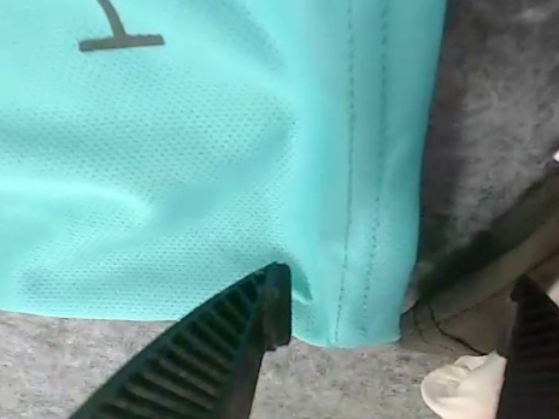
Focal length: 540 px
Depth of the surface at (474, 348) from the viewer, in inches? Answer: 5.7
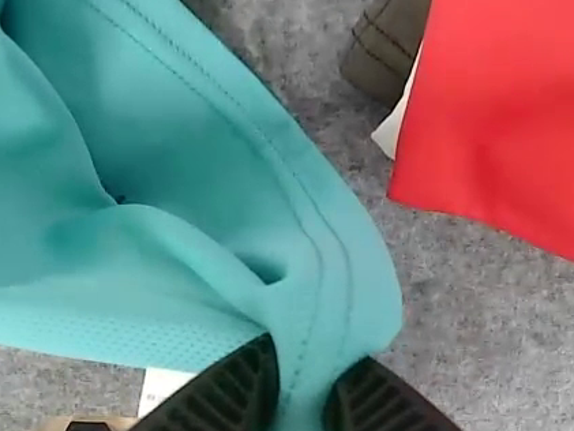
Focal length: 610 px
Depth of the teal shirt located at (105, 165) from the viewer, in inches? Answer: 7.2
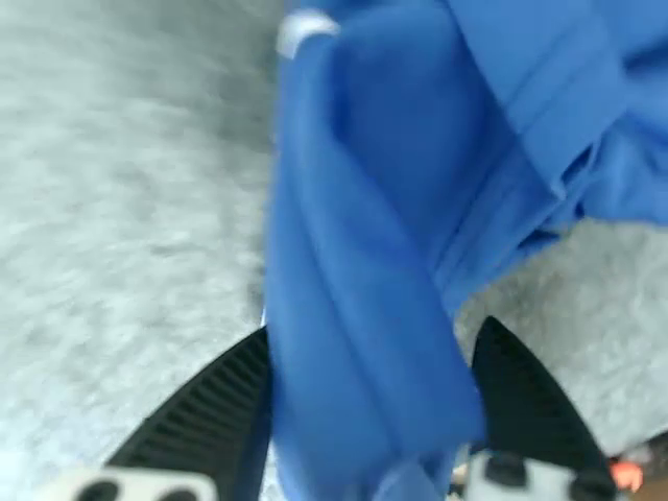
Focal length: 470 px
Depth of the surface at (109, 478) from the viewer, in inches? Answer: 2.9
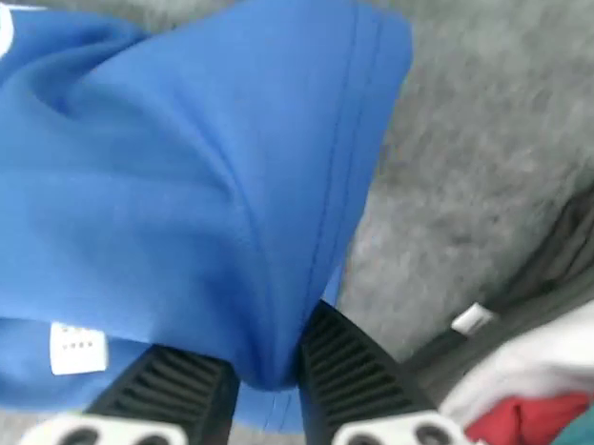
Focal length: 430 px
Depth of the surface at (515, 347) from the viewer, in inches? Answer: 6.0
